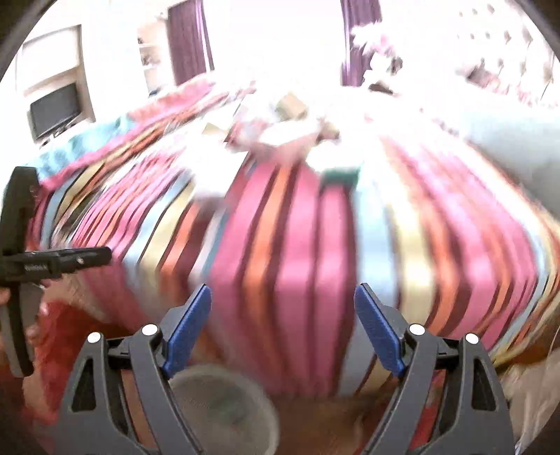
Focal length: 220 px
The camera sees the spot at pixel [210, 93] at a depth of 84.9cm.
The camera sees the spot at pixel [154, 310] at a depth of 21.8cm.
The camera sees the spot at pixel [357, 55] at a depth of 172.9cm.
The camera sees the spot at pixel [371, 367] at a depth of 18.7cm.
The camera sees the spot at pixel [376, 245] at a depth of 17.2cm.
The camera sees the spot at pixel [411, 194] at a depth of 21.8cm.
